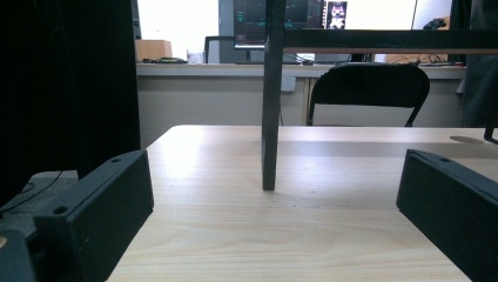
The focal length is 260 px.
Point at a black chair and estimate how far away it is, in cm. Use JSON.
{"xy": [369, 88], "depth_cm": 95.5}
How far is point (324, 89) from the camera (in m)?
0.96
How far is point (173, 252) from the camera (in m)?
0.18
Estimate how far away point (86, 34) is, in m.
1.15
